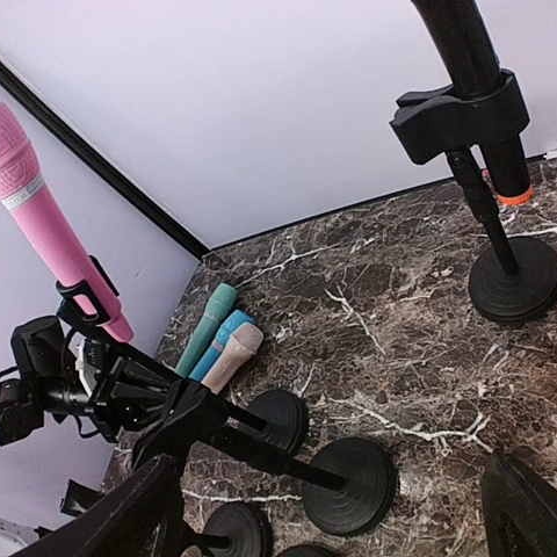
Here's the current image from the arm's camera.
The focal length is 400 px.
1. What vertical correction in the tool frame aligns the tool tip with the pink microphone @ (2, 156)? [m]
up by 0.078
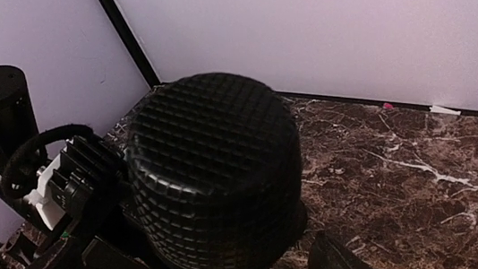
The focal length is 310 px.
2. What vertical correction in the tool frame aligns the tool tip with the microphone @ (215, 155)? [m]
up by 0.051
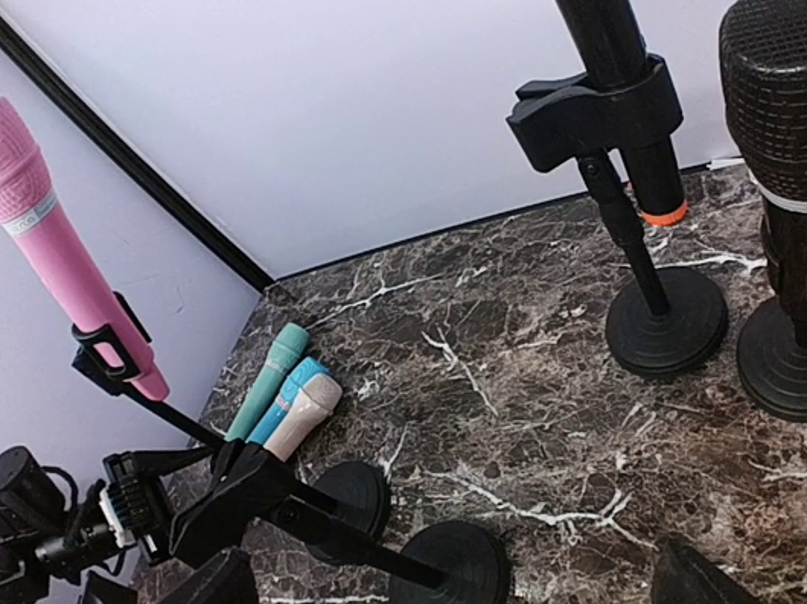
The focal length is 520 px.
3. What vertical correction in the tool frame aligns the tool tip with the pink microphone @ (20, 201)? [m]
up by 0.054
